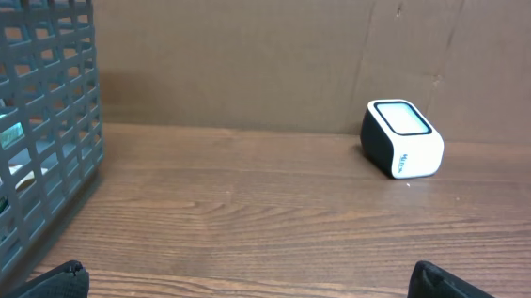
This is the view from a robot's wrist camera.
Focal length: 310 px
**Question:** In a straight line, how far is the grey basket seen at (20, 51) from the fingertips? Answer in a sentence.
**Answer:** Distance from the claw tips to the grey basket seen at (20, 51) is estimated at 0.254 m.

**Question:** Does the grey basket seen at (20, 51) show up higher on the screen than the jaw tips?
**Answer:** Yes.

